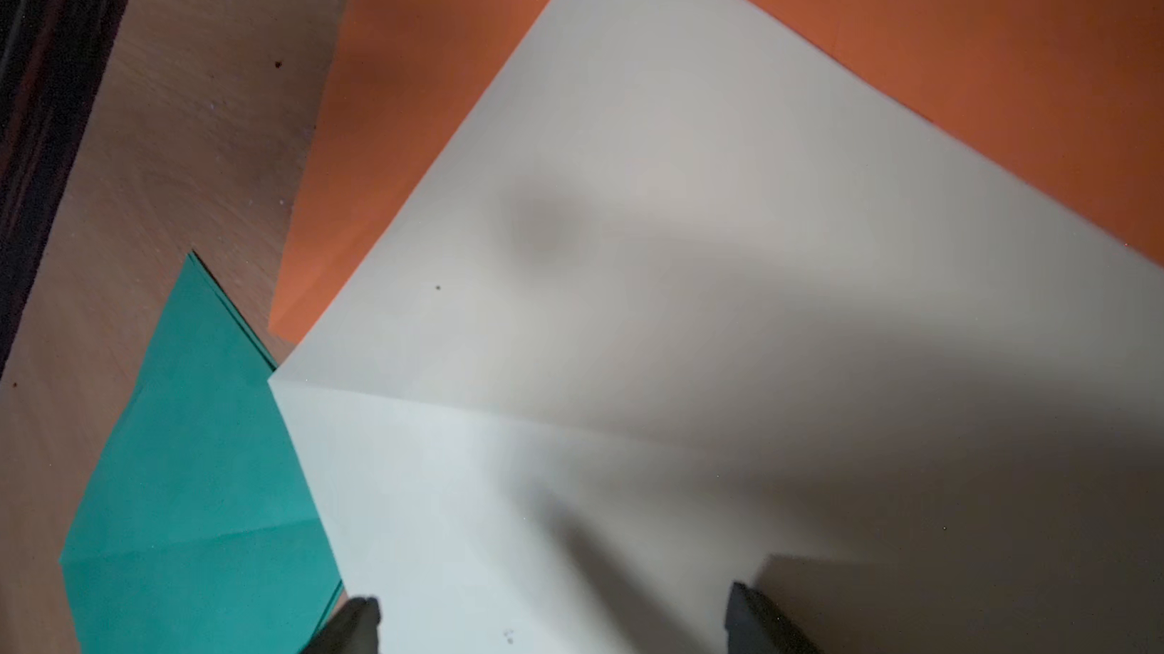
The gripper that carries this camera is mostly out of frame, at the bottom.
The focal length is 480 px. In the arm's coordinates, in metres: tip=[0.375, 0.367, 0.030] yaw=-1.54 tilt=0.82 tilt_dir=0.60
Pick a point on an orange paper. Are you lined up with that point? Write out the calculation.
Orange paper: at (1048, 47)
Where the gripper would land if lowered straight down: (588, 594)
Gap right in the image ~ 0.092 m
Gap up in the image ~ 0.096 m
Image right, in the arm's axes = (cos(yaw), sin(yaw)) = (cos(-1.54), sin(-1.54)) = (0.031, -1.000)
Image up, in the arm's axes = (-sin(yaw), cos(yaw)) = (1.000, 0.031)
Move = gap right * image right + gap up * image up = 0.092 * (0.031, -1.000) + 0.096 * (1.000, 0.031) = (0.099, -0.089) m
Target = tip + move = (0.375, 0.367) + (0.099, -0.089) = (0.474, 0.278) m
Length of the move = sqrt(0.099**2 + (-0.089)**2) = 0.133 m
Lined up (within 0.02 m)? 0.133 >= 0.02, so no
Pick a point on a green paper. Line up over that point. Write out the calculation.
Green paper: at (198, 560)
Where the gripper would land if lowered straight down: (588, 594)
Gap right in the image ~ -0.183 m
Gap up in the image ~ -0.013 m (measured parallel to the ground, though from here the point appears above the landing spot)
Image right, in the arm's axes = (cos(yaw), sin(yaw)) = (cos(-1.54), sin(-1.54)) = (0.031, -1.000)
Image up, in the arm's axes = (-sin(yaw), cos(yaw)) = (1.000, 0.031)
Move = gap right * image right + gap up * image up = -0.183 * (0.031, -1.000) + (-0.013) * (1.000, 0.031) = (-0.019, 0.183) m
Target = tip + move = (0.375, 0.367) + (-0.019, 0.183) = (0.356, 0.550) m
Length of the move = sqrt((-0.019)**2 + 0.183**2) = 0.184 m
Lined up before the move (within 0.02 m)? 0.184 >= 0.02, so no
